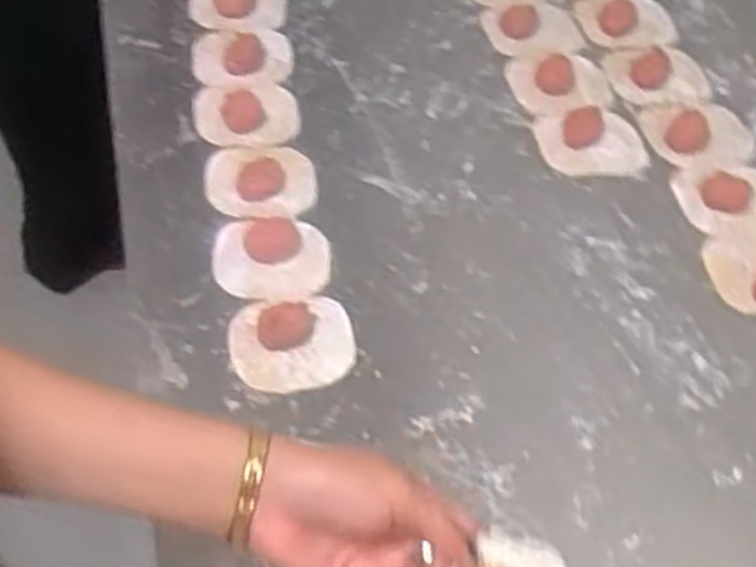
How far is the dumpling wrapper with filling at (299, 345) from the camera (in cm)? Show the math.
Edges: (226, 345), (356, 345)
Real span ≈ 8.8 cm
Span in the image = 356 − 226 = 130 px
Focal length ≈ 950 px
Depth = focal length × real span / span in the image = 950 × 8.8 / 130 = 64.3 cm
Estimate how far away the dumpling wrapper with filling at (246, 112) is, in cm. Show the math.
Edges: (193, 117), (300, 115)
Real span ≈ 8.8 cm
Span in the image = √((300 − 193)² + (117 − 115)²) = 107 px
Depth = focal length × real span / span in the image = 950 × 8.8 / 107 = 78.1 cm
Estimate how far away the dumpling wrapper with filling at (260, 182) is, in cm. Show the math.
Edges: (204, 185), (317, 182)
Real span ≈ 8.8 cm
Span in the image = √((317 − 204)² + (185 − 182)²) = 113 px
Depth = focal length × real span / span in the image = 950 × 8.8 / 113 = 74.0 cm
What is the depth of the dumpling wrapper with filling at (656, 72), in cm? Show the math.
Edges: (608, 80), (703, 72)
Real span ≈ 8.2 cm
Span in the image = √((703 − 608)² + (80 − 72)²) = 95 px
Depth = focal length × real span / span in the image = 950 × 8.2 / 95 = 82.0 cm
